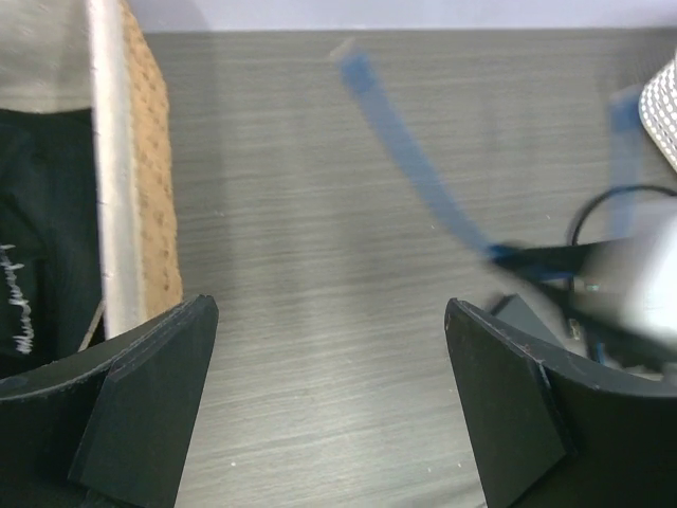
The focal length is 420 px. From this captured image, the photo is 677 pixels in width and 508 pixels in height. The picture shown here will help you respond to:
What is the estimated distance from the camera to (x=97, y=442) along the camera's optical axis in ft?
0.248

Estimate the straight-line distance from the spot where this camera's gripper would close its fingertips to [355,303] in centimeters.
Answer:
31.5

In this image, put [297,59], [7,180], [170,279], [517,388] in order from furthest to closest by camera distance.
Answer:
[297,59] > [170,279] > [7,180] > [517,388]

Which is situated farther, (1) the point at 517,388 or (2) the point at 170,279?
(2) the point at 170,279

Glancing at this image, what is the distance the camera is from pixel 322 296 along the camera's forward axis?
0.457 metres

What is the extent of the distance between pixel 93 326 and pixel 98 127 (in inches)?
5.46

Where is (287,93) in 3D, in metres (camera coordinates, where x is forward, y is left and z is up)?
(0.495, 0.062, 0.194)

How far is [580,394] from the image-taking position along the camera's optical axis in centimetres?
6.9

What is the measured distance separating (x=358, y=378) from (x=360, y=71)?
368 millimetres

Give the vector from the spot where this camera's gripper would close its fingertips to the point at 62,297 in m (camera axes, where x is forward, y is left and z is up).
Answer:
(0.156, 0.202, -0.013)

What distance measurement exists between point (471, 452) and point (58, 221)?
450 mm

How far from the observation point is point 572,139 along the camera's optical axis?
547mm

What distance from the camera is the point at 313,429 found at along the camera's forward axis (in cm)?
43.0

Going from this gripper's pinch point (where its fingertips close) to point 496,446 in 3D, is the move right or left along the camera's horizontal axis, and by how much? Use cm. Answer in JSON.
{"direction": "right", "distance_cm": 4.3}

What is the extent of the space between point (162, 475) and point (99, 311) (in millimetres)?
232

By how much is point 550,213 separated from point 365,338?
285 mm

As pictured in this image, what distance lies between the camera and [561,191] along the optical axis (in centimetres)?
52.9

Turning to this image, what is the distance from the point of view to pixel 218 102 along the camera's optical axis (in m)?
0.480

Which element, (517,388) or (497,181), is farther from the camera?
(497,181)

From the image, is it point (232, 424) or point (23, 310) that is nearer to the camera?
point (23, 310)

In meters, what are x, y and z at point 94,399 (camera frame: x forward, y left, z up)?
(0.075, 0.044, -0.026)

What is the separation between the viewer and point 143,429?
9.3 centimetres

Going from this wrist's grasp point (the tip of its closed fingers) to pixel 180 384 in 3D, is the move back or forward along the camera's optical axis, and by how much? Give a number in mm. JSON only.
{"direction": "back", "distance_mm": 34}

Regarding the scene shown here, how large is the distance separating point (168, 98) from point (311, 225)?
0.217 m

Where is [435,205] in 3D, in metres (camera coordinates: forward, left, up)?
(0.498, -0.115, 0.060)

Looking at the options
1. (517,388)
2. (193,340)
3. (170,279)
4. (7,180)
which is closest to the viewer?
(517,388)

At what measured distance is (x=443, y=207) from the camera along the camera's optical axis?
0.499 m
